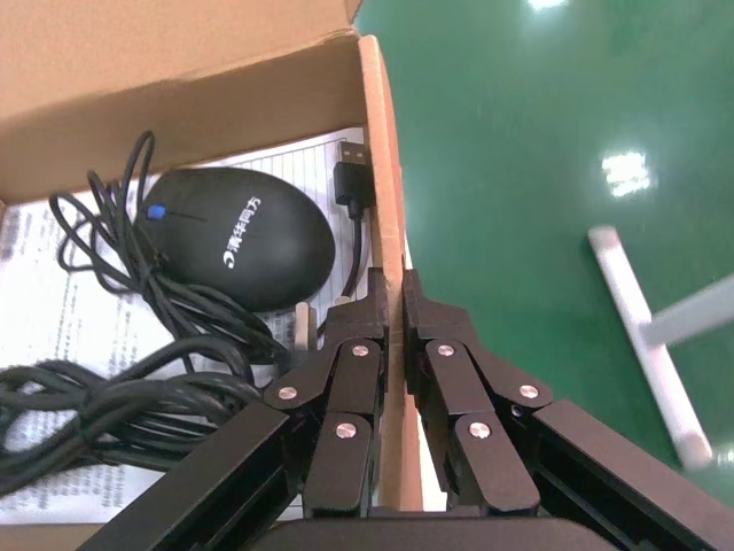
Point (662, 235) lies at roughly 1.20 m from the camera.
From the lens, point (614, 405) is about 1.07 m away.
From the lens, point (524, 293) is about 1.15 m away.
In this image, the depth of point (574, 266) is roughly 1.17 m.
